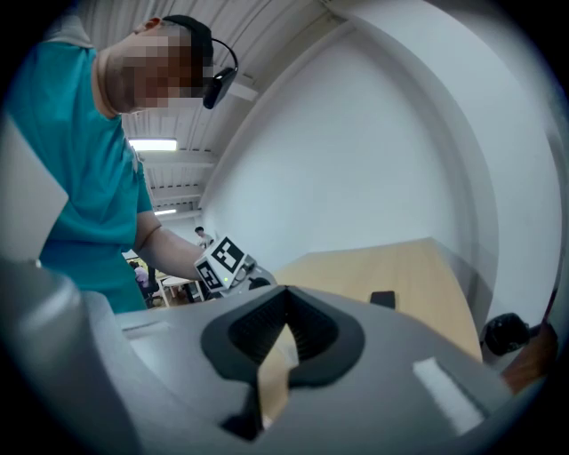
Which has more distance from the camera: pixel (398,233) or pixel (337,207)?
Pixel (337,207)
Camera distance of pixel (290,186)? In inches, please.
50.5 inches
Give me the depth of pixel (315,215). In inches, please.
45.2 inches
From this vantage point, how far off is pixel (372,256)? In inches, please.
27.4 inches
